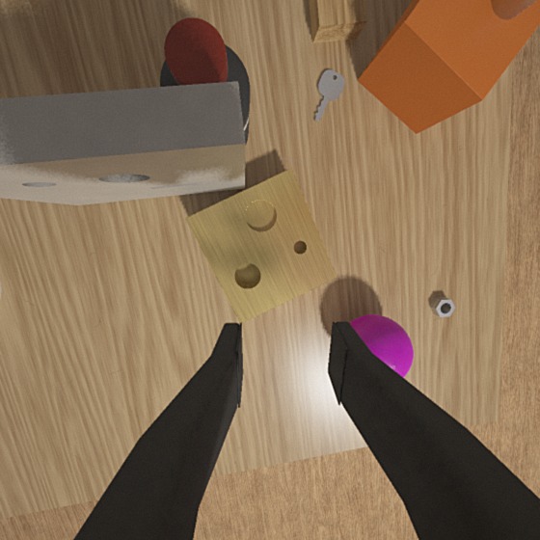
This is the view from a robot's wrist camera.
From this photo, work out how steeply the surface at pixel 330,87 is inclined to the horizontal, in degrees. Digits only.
0
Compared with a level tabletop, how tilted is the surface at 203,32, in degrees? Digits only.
0
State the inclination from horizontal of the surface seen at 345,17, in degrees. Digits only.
1
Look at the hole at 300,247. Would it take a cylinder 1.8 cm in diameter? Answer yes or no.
No
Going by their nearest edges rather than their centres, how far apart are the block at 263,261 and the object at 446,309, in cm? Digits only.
12.3
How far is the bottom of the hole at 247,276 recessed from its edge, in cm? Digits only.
2.0
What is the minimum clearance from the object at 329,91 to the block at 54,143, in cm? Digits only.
7.8
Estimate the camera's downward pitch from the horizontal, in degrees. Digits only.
78
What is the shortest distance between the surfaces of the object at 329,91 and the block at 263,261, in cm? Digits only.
5.4
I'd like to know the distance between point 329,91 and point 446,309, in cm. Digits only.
25.4
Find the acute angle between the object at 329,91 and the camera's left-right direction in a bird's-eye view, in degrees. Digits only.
66
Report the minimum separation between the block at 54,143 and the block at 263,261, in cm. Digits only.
0.4
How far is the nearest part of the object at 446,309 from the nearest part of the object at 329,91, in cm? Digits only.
22.2
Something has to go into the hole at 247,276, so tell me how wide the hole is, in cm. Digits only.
2.4
